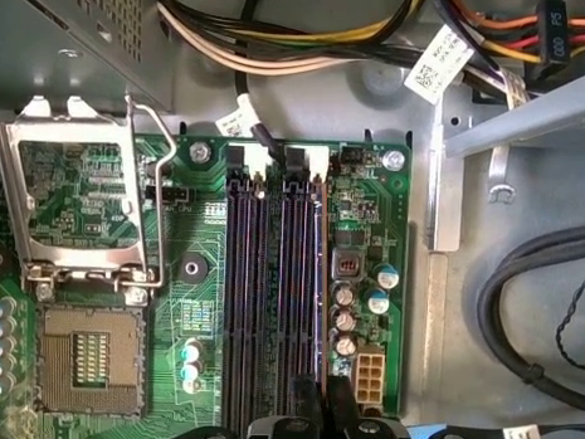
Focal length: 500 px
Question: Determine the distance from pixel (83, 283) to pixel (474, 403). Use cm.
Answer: 16.4 cm

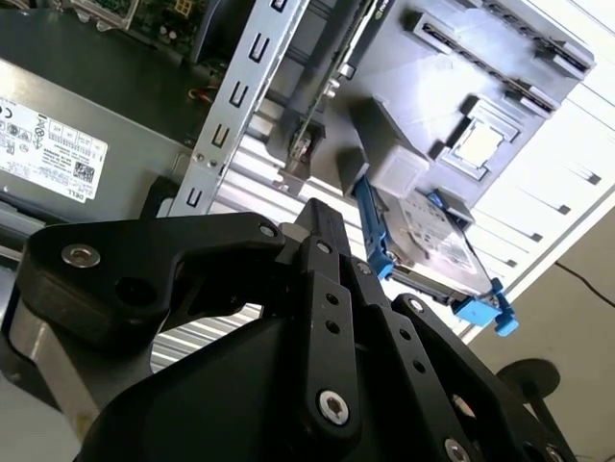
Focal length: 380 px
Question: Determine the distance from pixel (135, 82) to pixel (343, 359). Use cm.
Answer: 23.1 cm

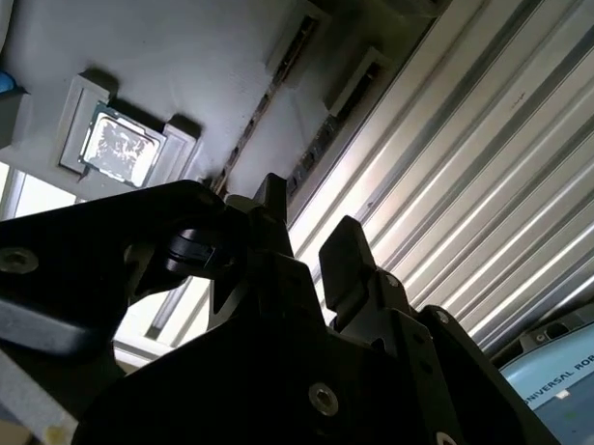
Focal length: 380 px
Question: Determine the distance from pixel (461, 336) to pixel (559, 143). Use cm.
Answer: 18.4 cm

